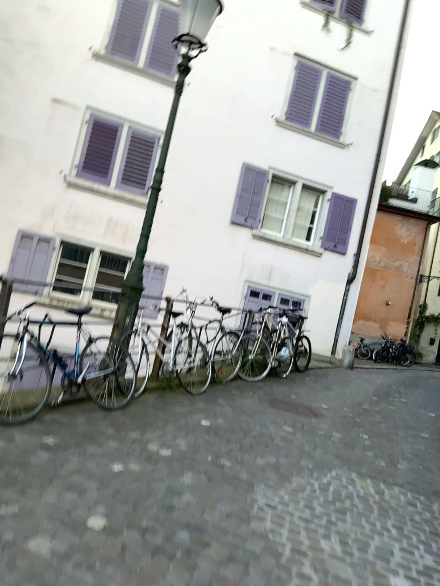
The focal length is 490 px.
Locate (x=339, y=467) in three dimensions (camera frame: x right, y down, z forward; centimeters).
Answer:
(95, 143, 389)

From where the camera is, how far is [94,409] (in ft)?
13.1

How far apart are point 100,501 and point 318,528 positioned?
1216 millimetres

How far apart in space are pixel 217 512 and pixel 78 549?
0.84 m

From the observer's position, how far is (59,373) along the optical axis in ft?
12.8

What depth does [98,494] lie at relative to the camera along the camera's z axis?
102 inches

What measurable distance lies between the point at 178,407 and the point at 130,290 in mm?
1229

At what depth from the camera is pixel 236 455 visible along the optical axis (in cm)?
365

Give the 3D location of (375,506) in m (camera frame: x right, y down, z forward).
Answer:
(1.04, 1.46, 3.27)

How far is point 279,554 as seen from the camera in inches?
94.8

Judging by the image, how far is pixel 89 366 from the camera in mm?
4086

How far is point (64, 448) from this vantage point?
121 inches

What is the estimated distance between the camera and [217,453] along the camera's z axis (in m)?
3.61

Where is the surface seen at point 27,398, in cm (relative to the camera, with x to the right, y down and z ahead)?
(-145, 84, 370)

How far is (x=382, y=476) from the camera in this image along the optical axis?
393cm
